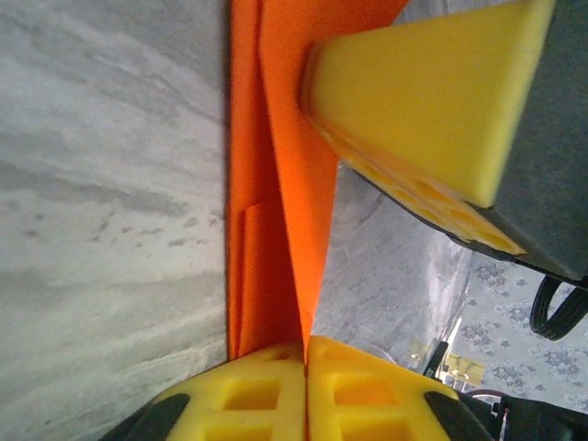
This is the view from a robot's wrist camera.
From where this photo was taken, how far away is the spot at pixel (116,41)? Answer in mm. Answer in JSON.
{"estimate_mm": 44}
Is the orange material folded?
Yes, the orange material is folded over in layers.
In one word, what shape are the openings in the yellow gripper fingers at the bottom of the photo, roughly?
Rectangular
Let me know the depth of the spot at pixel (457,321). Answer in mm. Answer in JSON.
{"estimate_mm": 595}
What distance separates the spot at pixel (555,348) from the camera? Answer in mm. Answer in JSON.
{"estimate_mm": 573}
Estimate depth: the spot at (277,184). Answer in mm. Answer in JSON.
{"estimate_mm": 75}
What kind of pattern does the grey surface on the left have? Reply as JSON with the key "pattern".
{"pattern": "marbled"}
